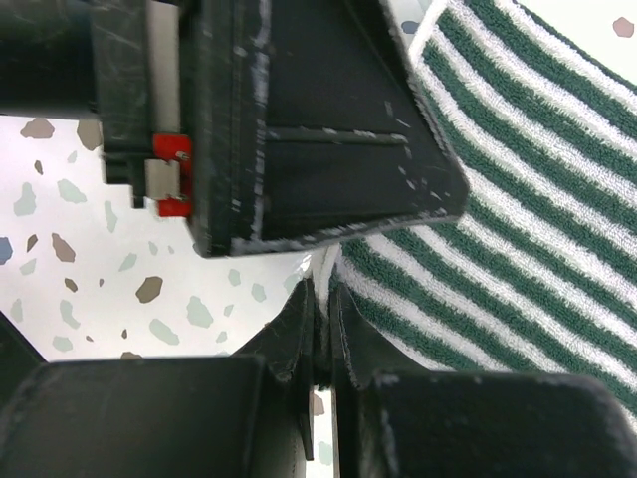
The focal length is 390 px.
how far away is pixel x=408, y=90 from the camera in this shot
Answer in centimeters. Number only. 9.9
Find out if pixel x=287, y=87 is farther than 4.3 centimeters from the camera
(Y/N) Y.
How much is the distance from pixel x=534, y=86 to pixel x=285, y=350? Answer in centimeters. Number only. 16.6
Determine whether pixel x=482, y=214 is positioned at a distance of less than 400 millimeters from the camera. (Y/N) Y.
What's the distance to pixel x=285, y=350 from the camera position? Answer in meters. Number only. 0.083
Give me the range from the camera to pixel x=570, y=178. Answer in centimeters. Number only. 17.6
